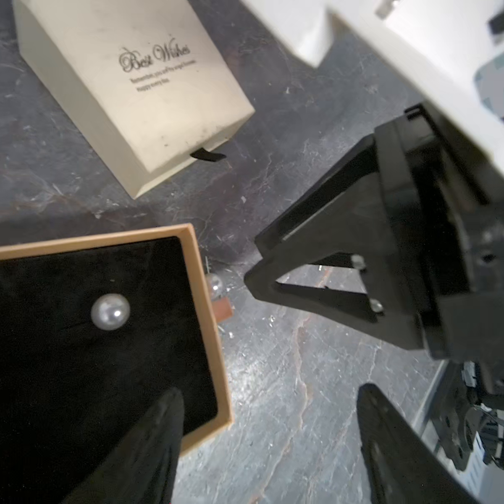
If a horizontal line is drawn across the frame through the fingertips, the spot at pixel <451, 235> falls above it.
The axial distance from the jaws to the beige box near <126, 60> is 8.6 centimeters.
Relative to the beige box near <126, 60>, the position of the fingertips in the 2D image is lower.
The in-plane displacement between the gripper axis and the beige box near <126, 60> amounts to 6.4 centimeters left and 10.0 centimeters up.
